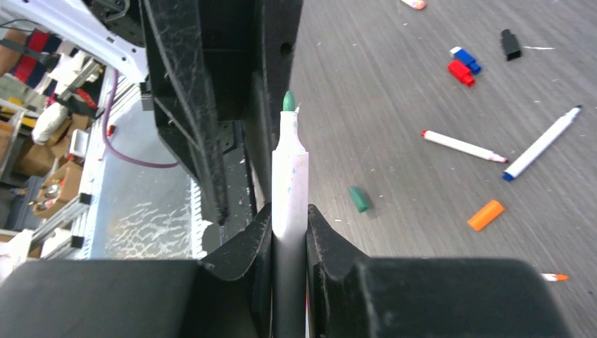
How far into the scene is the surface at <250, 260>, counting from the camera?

3.1 in.

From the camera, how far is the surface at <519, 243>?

10.1 in.

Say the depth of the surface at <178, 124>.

6.2 in.

